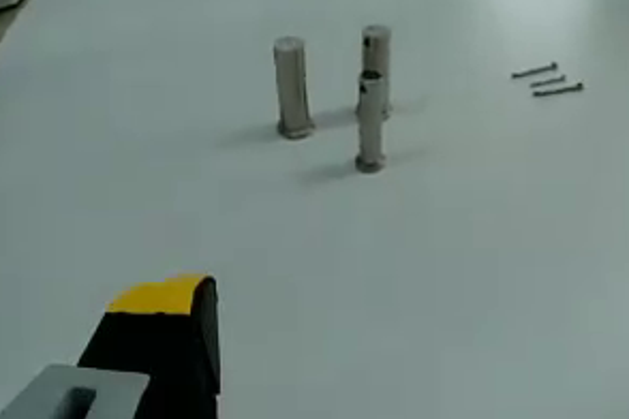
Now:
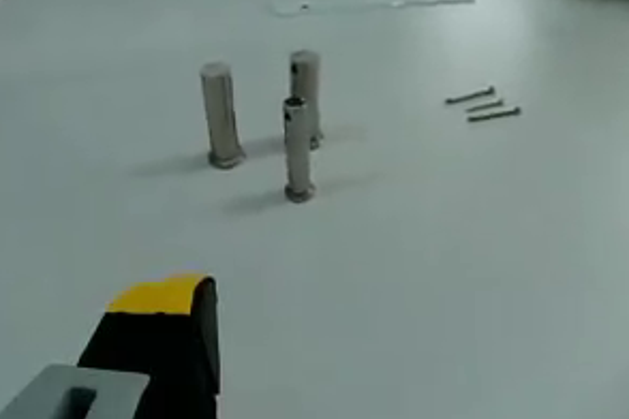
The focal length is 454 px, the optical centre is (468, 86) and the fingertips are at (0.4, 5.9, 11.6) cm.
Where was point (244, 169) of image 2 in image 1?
[314, 140]
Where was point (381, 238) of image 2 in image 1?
[450, 209]
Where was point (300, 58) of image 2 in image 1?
[372, 32]
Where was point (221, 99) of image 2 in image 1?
[293, 72]
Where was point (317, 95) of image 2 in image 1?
[388, 68]
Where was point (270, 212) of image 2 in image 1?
[340, 183]
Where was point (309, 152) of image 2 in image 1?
[381, 123]
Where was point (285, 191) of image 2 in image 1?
[356, 162]
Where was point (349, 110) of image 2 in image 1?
[418, 83]
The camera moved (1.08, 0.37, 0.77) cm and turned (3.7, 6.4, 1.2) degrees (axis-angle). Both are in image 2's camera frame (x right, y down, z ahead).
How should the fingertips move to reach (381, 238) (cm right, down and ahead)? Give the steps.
Match in image 1: (450, 209)
Lens distortion: too large to triangulate
Depth by eye ≈ 23.6 cm
Right of the camera ≈ -4.7 cm
Down from the camera ≈ 8.3 cm
From the fingertips = (right, down, depth) - fingertips = (-4.7, 8.3, 23.6) - (0.4, 5.9, 11.6) = (-5.1, 2.4, 12.0) cm
Between the fingers? no
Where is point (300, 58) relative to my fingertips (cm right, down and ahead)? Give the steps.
Match in image 1: (372, 32)
Lens distortion: too large to triangulate
Depth by eye ≈ 26.8 cm
Right of the camera ≈ -10.4 cm
Down from the camera ≈ -1.7 cm
From the fingertips = (right, down, depth) - fingertips = (-10.4, -1.7, 26.8) - (0.4, 5.9, 11.6) = (-10.8, -7.6, 15.2) cm
Between the fingers? no
